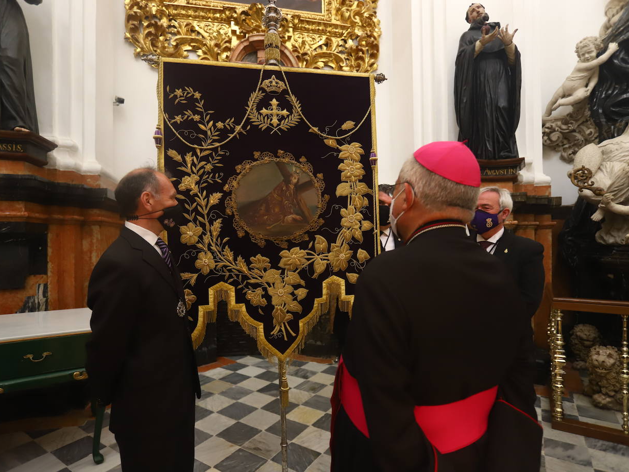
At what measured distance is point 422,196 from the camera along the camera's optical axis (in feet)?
3.54

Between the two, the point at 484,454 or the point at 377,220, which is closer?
the point at 484,454

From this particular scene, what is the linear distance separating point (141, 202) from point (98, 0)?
11.1 feet

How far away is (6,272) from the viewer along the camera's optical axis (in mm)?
2726

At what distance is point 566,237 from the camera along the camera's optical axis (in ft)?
14.4

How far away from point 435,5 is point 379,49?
0.84 m

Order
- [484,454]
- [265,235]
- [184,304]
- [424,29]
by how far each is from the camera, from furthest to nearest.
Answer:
[424,29] → [265,235] → [184,304] → [484,454]

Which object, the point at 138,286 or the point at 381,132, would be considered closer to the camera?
the point at 138,286

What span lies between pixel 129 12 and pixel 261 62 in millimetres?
1761

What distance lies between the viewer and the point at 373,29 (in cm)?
464

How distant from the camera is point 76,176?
3.25 meters

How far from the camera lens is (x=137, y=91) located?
13.3 ft

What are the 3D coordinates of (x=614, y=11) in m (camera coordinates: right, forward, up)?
(4.04, 4.55, 3.04)

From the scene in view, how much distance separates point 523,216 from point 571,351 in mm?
1864

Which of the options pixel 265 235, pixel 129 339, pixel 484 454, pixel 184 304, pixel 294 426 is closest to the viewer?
pixel 484 454

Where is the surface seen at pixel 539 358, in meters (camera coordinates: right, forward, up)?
(2.54, 3.79, -1.39)

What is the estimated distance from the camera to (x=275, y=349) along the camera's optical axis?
2173 mm

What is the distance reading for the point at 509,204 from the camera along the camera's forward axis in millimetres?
2600

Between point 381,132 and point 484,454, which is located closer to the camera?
point 484,454

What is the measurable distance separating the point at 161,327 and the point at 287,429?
71.7 inches

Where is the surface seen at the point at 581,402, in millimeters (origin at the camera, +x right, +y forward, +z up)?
(2664, 3352, -1663)

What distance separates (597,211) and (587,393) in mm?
2046

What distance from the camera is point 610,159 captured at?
161 inches
